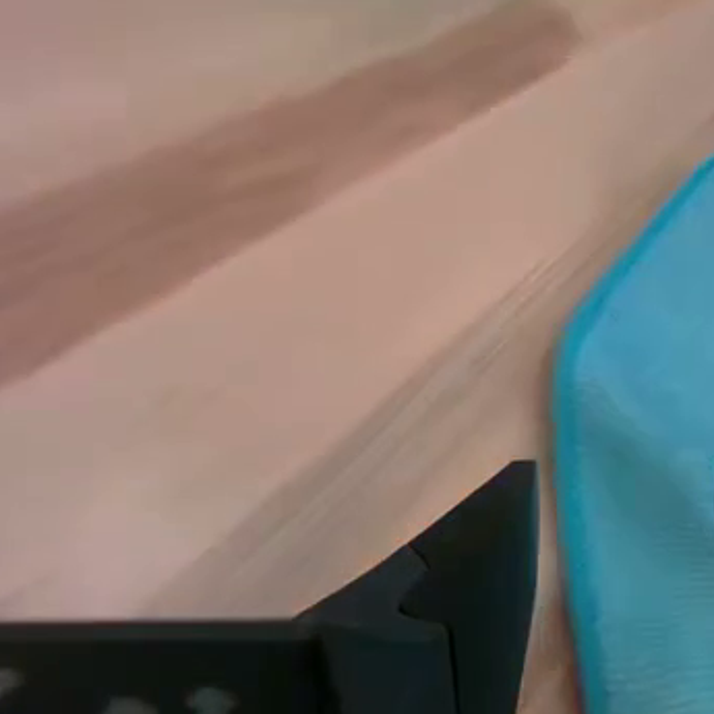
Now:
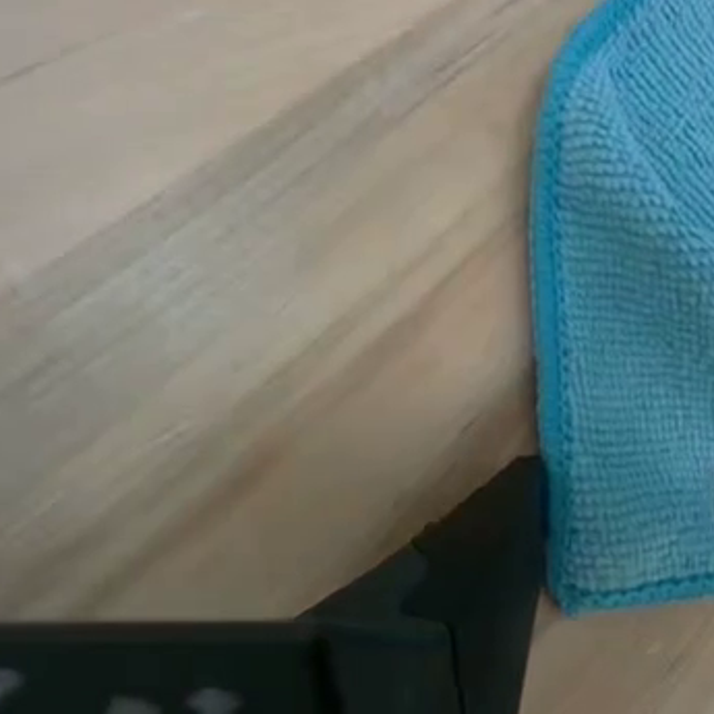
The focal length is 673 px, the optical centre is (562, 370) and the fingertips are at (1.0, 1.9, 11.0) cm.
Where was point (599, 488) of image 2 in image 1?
[624, 656]
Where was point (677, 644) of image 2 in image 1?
out of view
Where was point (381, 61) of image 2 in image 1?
[441, 360]
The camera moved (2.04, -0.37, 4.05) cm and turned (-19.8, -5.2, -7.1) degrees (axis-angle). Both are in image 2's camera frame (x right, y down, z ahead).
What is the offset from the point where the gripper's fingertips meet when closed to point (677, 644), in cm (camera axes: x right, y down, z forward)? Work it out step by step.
In image 1: out of view, so can't triangulate
Depth by eye ~ 11.3 cm
Right of the camera = (x - centre x) * depth / focal length = (677 - 562) * 11.3 / 673 = 1.9 cm
Down from the camera = (y - centre y) * depth / focal length = (644 - 370) * 11.3 / 673 = 4.6 cm
From the fingertips = (right, down, depth) - fingertips = (1.9, 4.6, 11.3) - (1.0, 1.9, 11.0) = (0.9, 2.7, 0.3) cm
Between the fingers? no
